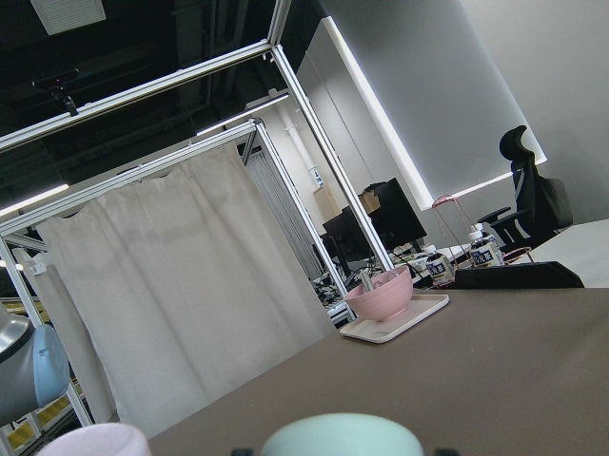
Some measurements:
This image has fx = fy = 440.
Input: Could you check which is nearer to the camera, the point at x=591, y=397 or the point at x=196, y=417? Return JSON.
Output: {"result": "point at x=591, y=397"}
Input: distance from camera to the point at x=255, y=332? Measure in metres. Return JSON.
Output: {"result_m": 1.79}
Input: what is distance of the point at x=198, y=327 to the camera
Measure in metres. Return JSON.
Output: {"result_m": 1.76}
Input: Say which is more distant from the camera: the point at x=115, y=371 or the point at x=504, y=353. Return JSON.
Output: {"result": "point at x=115, y=371"}
Input: What's the distance from my viewpoint to the point at x=287, y=362? Measure in metres. Return JSON.
Output: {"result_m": 1.23}
Input: Between the point at x=196, y=417 and the point at x=504, y=353, how far is it? Measure in metres. Return JSON.
Output: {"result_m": 0.84}
